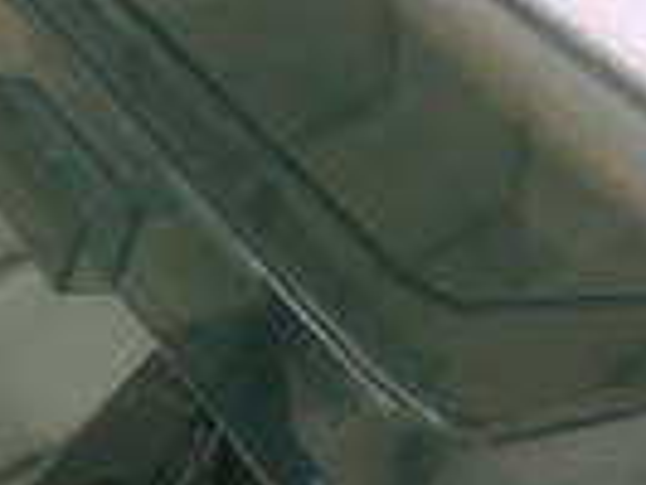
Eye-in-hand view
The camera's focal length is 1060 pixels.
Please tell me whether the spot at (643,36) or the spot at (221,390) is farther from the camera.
the spot at (643,36)
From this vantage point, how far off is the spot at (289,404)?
approximately 75 mm
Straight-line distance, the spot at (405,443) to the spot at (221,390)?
approximately 15 mm
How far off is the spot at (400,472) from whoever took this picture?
approximately 71 mm
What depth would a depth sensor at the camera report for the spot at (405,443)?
approximately 70 mm
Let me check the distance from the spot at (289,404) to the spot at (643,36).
approximately 240 mm
